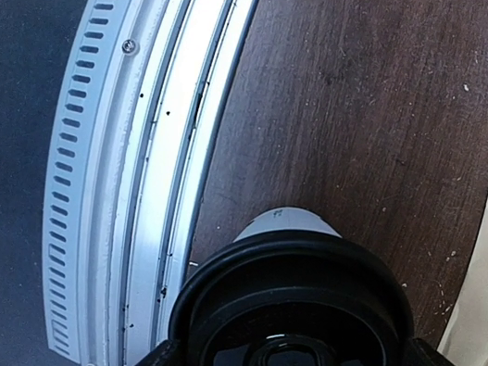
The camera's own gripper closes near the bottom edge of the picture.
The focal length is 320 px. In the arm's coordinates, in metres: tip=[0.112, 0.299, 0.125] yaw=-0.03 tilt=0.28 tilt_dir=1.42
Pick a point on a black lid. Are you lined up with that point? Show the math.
Black lid: pixel (288, 297)
Where the gripper would land: (293, 361)
Error right in the image ≈ -0.001 m
Error up in the image ≈ 0.027 m
Image right, in the arm's axes = (cos(yaw), sin(yaw)) = (cos(-0.03), sin(-0.03)) = (1.000, -0.030)
Image up, in the arm's axes = (-sin(yaw), cos(yaw)) = (0.030, 1.000)
Move = error right * image right + error up * image up = -0.001 * (1.000, -0.030) + 0.027 * (0.030, 1.000) = (0.000, 0.027) m
Goal = tip + move = (0.112, 0.299) + (0.000, 0.027) = (0.112, 0.326) m
Distance to move = sqrt(0.000^2 + 0.027^2) = 0.027 m
Lined up (within 0.02 m)? 0.027 >= 0.02, so no
